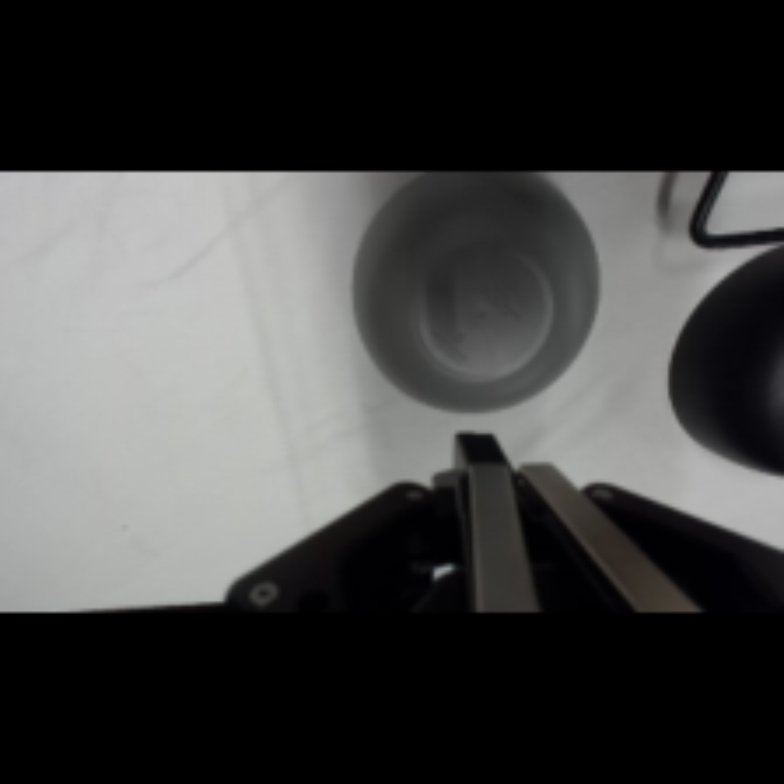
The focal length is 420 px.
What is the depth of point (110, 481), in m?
0.390
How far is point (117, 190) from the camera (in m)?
0.298
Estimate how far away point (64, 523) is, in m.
0.410
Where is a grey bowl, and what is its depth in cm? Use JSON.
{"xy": [474, 292], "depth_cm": 25.0}
